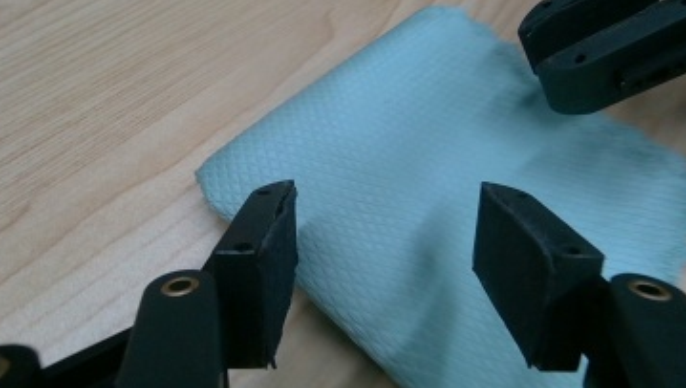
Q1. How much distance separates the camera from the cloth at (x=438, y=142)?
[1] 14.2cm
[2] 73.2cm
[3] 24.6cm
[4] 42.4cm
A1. 1

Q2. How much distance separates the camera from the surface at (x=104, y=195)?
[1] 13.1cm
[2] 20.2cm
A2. 1

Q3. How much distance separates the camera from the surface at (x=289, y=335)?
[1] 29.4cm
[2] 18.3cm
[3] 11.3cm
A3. 3

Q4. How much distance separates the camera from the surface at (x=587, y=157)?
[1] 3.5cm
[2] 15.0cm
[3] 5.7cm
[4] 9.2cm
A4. 2

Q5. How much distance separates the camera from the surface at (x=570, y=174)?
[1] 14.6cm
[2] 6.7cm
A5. 1

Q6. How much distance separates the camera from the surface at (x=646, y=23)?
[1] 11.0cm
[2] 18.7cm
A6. 1

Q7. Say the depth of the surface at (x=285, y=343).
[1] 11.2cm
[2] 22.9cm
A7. 1

